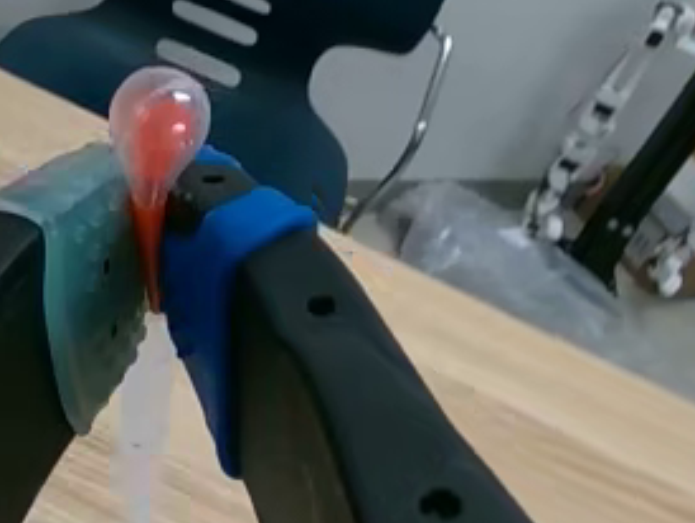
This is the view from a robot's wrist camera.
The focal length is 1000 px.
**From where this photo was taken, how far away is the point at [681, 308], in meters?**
Estimated at 2.146 m.

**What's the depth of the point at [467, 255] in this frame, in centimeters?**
The camera is 175.6 cm from the point at [467, 255].

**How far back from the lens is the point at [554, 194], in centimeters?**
Somewhere near 188.7 cm.

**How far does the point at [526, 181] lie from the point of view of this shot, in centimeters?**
The depth is 203.7 cm.

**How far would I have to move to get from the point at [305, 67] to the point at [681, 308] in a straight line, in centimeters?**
That's roughly 125.7 cm.

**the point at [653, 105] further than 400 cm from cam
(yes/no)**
no

